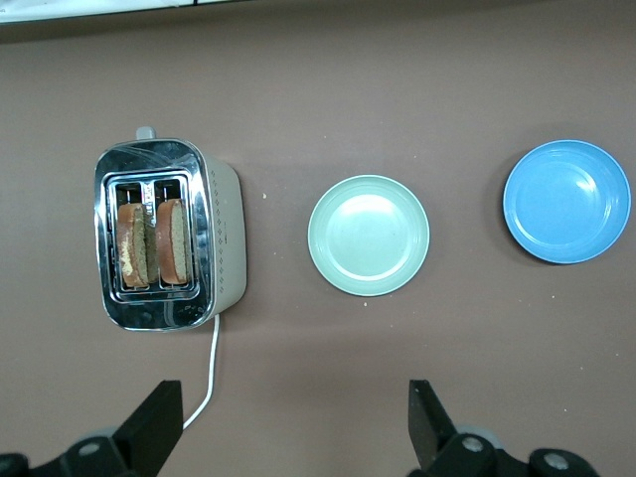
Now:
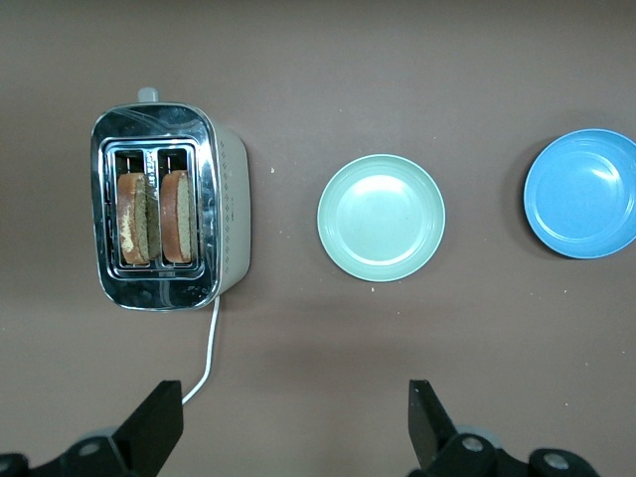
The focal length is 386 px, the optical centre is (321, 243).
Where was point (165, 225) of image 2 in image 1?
[161, 249]
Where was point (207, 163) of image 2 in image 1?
[199, 191]
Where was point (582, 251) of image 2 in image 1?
[566, 257]
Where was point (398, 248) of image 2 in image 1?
[387, 263]
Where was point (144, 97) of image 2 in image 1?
[142, 135]
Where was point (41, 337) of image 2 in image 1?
[50, 365]
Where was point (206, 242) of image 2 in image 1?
[200, 264]
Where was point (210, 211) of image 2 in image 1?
[203, 234]
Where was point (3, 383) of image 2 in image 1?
[15, 412]
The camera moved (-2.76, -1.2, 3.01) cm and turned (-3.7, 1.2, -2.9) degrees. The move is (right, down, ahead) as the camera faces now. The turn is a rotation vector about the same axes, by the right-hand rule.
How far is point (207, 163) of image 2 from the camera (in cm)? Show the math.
Same point in image 1: (199, 191)
Lens distortion: small
Without the rotation = (199, 191) rotated by (3.7, -1.2, 2.9) degrees = (192, 158)
Disparity in x = 192 - 207 = -15 px
Pixels from centre = 192 - 321 = -129 px
Depth = (focal length * move right - pixels from centre * move ahead) / disparity = (386 * (-2.76) - (-129) * 3.01) / (-15) = (-1065.36 - (-388.29)) / (-15) = -677.07 / (-15) = 45.1 cm
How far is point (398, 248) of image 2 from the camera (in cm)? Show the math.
Same point in image 1: (387, 263)
Lens distortion: small
Without the rotation = (387, 263) rotated by (3.7, -1.2, 2.9) degrees = (378, 241)
Disparity in x = 378 - 398 = -20 px
Pixels from centre = 378 - 321 = 57 px
Depth = (focal length * move right - pixels from centre * move ahead) / disparity = (386 * (-2.76) - 57 * 3.01) / (-20) = (-1065.36 - 171.57) / (-20) = -1236.93 / (-20) = 61.8 cm
